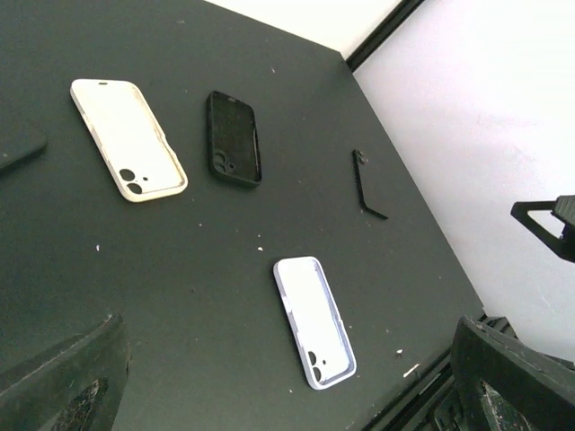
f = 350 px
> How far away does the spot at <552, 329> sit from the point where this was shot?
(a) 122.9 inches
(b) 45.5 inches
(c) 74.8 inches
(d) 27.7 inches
(d)
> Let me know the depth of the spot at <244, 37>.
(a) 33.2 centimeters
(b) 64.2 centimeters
(b)
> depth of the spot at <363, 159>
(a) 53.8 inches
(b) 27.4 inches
(b)
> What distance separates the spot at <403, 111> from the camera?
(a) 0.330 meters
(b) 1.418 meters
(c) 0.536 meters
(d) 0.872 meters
(d)
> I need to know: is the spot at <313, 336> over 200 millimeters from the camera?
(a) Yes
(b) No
(a)
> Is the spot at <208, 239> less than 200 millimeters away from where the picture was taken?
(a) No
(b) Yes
(a)
